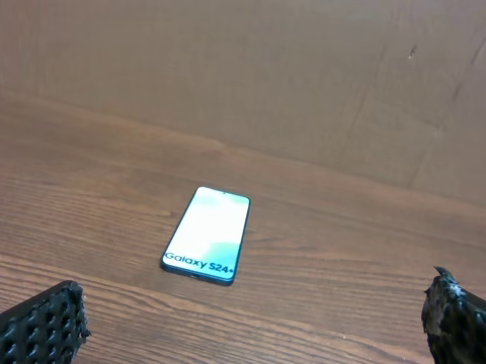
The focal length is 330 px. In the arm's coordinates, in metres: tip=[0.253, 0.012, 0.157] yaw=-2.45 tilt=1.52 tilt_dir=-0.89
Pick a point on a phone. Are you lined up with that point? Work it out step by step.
Phone: at (204, 249)
Going straight down, the gripper lands: below the image
Error right in the image ≈ -0.004 m
Error up in the image ≈ 0.198 m
Image right, in the arm's axes = (cos(yaw), sin(yaw)) = (cos(-2.45), sin(-2.45)) = (-0.770, -0.638)
Image up, in the arm's axes = (-sin(yaw), cos(yaw)) = (0.638, -0.770)
Move = error right × image right + error up × image up = -0.004 × (-0.770, -0.638) + 0.198 × (0.638, -0.770) = (0.129, -0.150) m
New position = tip + move = (0.253, 0.012) + (0.129, -0.150) = (0.382, -0.138) m
Distance to move = √(0.129² + (-0.150)²) = 0.198 m
Lined up (within 0.02 m)? 0.198 ≥ 0.02, so no
